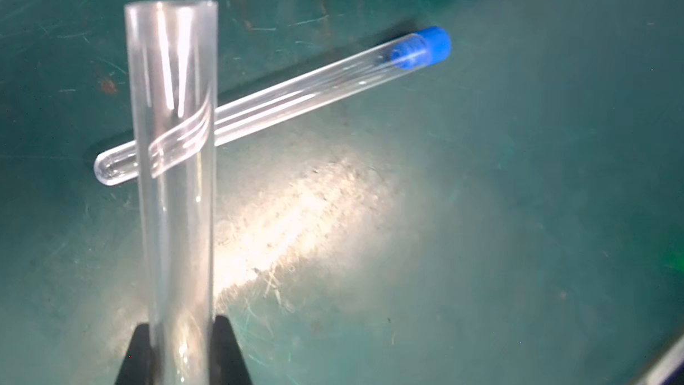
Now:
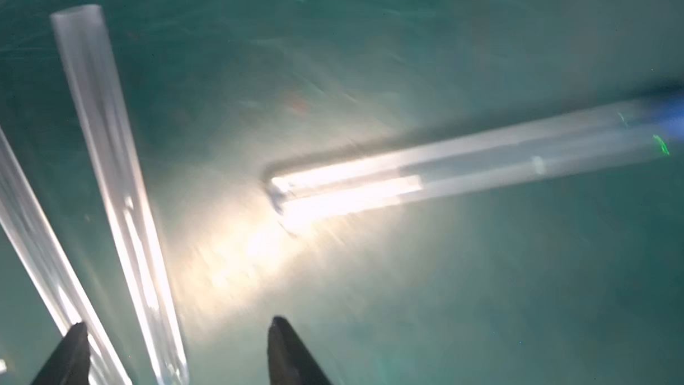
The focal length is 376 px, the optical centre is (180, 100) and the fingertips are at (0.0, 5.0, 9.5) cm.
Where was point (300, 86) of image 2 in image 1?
[108, 70]
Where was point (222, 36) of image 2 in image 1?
[33, 36]
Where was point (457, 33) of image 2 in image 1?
[225, 11]
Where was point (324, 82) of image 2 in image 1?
[127, 64]
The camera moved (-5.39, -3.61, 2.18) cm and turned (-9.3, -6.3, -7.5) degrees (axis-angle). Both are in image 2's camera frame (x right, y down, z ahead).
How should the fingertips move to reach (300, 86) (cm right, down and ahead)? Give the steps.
Match in image 1: (108, 70)
Lens distortion: small
With the camera's turn undone = (108, 70) rotated by (9.3, 6.3, 7.5) degrees = (157, 2)
Disparity in x = 157 − 300 = -143 px
Pixels from centre = 157 − 180 = -23 px
Depth = (focal length × move right − pixels from centre × move ahead) / disparity = (376 × (-5.39) − (-23) × 2.18) / (-143) = (-2026.64 − (-50.14)) / (-143) = -1976.5 / (-143) = 13.8 cm
Right of the camera = (x − centre x) × depth / focal length = (300 − 180) × 13.8 / 376 = 4.4 cm
Down from the camera = (y − centre y) × depth / focal length = (86 − 100) × 13.8 / 376 = -0.5 cm
From the fingertips = (right, down, depth) − fingertips = (4.4, -0.5, 13.8) − (0.0, 5.0, 9.5) = (4.4, -5.5, 4.3) cm
Is that point where the fingertips would close? no
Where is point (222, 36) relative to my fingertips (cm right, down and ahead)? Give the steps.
Match in image 1: (33, 36)
Lens distortion: small
With the camera's turn undone = (33, 36) rotated by (9.3, 6.3, 7.5) degrees = (87, -42)
Disparity in x = 87 − 222 = -135 px
Pixels from centre = 87 − 180 = -93 px
Depth = (focal length × move right − pixels from centre × move ahead) / disparity = (376 × (-5.39) − (-93) × 2.18) / (-135) = (-2026.64 − (-202.74)) / (-135) = -1823.9 / (-135) = 13.5 cm
Right of the camera = (x − centre x) × depth / focal length = (222 − 180) × 13.5 / 376 = 1.5 cm
Down from the camera = (y − centre y) × depth / focal length = (36 − 100) × 13.5 / 376 = -2.3 cm
From the fingertips = (right, down, depth) − fingertips = (1.5, -2.3, 13.5) − (0.0, 5.0, 9.5) = (1.5, -7.3, 4.0) cm
Is that point where the fingertips would close? no
